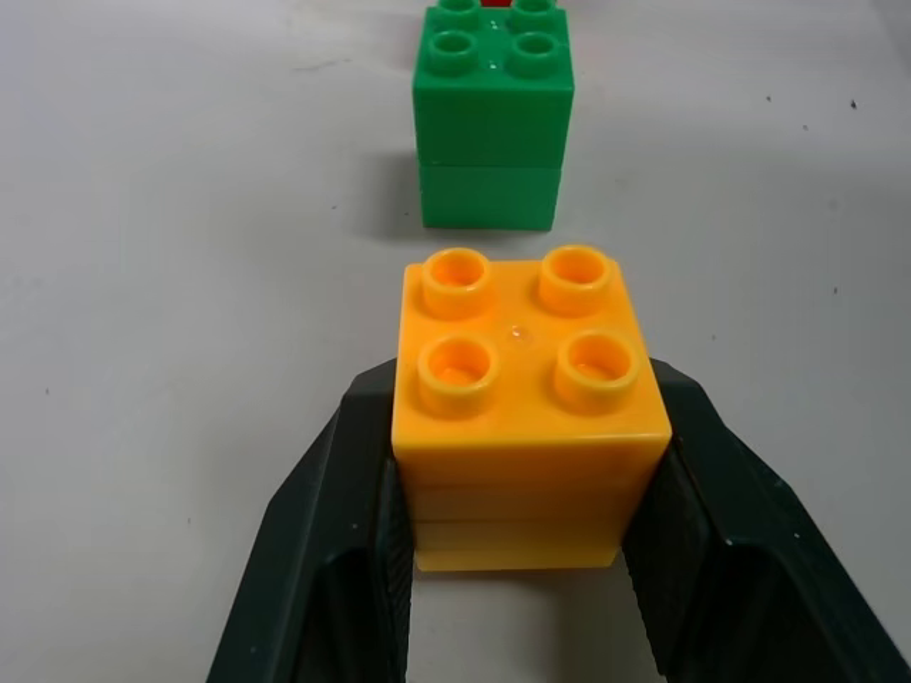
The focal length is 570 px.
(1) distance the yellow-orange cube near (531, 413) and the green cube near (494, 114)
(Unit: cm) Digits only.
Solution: 7
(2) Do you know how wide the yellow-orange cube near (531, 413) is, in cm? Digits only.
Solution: 3
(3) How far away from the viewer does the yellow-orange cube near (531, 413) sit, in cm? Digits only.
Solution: 7
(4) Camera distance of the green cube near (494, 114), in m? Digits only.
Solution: 0.11
